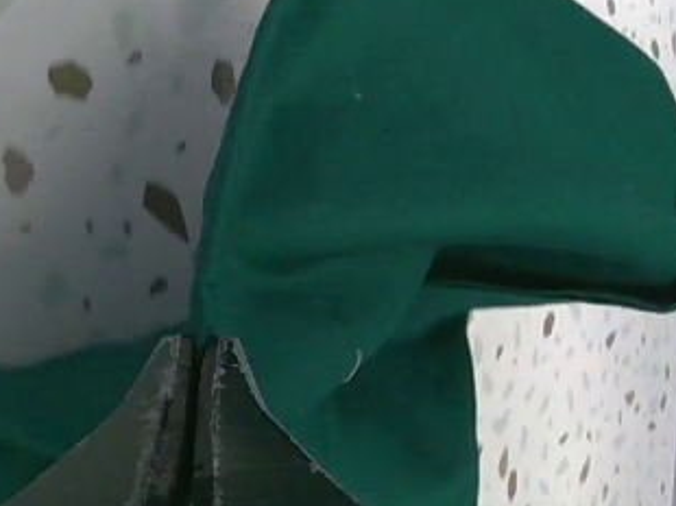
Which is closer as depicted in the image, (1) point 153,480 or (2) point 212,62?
(1) point 153,480

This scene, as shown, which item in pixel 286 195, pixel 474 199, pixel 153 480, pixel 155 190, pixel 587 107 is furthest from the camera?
pixel 155 190

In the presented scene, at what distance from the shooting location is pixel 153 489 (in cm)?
8.3

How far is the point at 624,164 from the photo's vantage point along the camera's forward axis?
31.1 cm

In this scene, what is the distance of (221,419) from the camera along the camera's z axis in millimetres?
103

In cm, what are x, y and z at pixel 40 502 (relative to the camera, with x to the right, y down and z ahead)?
(-2.8, 2.3, 7.8)

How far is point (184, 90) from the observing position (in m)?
0.338

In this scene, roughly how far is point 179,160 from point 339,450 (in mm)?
142

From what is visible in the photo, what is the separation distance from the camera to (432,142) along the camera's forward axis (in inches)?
10.65

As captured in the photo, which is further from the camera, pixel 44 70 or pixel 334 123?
pixel 44 70

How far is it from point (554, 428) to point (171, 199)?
15.83 inches

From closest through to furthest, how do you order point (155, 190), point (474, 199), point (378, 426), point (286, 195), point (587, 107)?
point (286, 195) < point (474, 199) < point (587, 107) < point (155, 190) < point (378, 426)

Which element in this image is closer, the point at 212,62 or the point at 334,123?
the point at 334,123

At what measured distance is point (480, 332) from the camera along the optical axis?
1.782 ft

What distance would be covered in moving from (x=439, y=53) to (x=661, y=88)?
3.99 inches

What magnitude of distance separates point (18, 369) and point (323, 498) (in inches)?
9.44

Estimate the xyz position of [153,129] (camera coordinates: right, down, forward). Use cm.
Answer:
(-7.3, -4.9, 32.9)

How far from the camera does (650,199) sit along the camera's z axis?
31.6cm

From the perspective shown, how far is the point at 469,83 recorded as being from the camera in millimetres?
278

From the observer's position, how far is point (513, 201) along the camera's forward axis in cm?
28.5

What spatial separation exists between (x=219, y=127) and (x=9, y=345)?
12.5 centimetres

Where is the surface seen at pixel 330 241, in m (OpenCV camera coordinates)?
(-0.003, -0.004, 0.247)

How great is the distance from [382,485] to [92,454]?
0.319m
